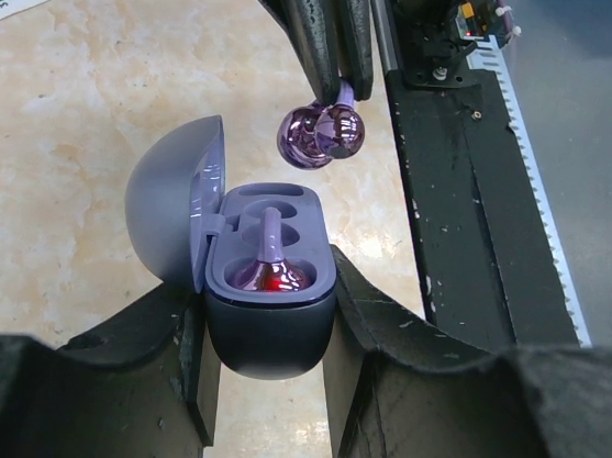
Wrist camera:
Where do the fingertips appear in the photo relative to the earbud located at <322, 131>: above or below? below
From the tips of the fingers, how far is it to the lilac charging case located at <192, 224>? about 6 centimeters
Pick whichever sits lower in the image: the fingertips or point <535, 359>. point <535, 359>
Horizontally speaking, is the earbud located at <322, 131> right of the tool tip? yep
